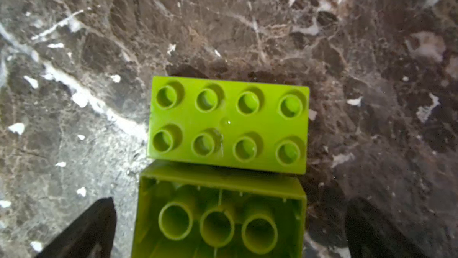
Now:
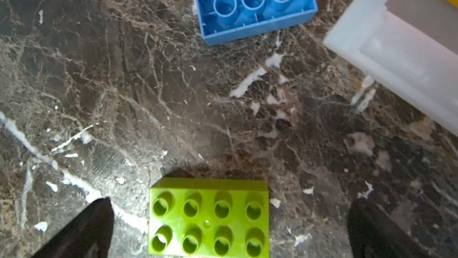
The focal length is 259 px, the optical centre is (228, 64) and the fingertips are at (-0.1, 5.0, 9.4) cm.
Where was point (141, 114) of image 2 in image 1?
out of view
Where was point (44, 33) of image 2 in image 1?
out of view
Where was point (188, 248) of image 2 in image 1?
[201, 151]
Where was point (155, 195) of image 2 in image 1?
[159, 84]
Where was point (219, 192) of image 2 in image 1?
[244, 85]
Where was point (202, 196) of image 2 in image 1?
[222, 88]
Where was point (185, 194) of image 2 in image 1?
[199, 85]
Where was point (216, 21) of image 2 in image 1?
out of view
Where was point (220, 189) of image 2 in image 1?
[245, 82]
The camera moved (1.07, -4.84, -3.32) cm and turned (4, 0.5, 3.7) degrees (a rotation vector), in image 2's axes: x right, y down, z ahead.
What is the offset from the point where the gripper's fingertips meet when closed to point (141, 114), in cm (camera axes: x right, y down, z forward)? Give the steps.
In image 1: out of view, so can't triangulate
Estimated depth ≈ 16.4 cm
Right of the camera ≈ -5.5 cm
Down from the camera ≈ 2.9 cm
From the fingertips = (right, down, depth) - fingertips = (-5.5, 2.9, 16.4) - (-0.1, 5.0, 9.4) = (-5.4, -2.1, 7.0) cm
Between the fingers? no
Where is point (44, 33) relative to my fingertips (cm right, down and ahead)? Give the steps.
In image 1: out of view, so can't triangulate
Estimated depth ≈ 17.6 cm
Right of the camera = (x - centre x) · depth / focal length = (44 - 228) · 17.6 / 259 = -12.5 cm
Down from the camera = (y - centre y) · depth / focal length = (33 - 64) · 17.6 / 259 = -2.1 cm
From the fingertips = (right, down, depth) - fingertips = (-12.5, -2.1, 17.6) - (-0.1, 5.0, 9.4) = (-12.4, -7.1, 8.2) cm
Between the fingers? no
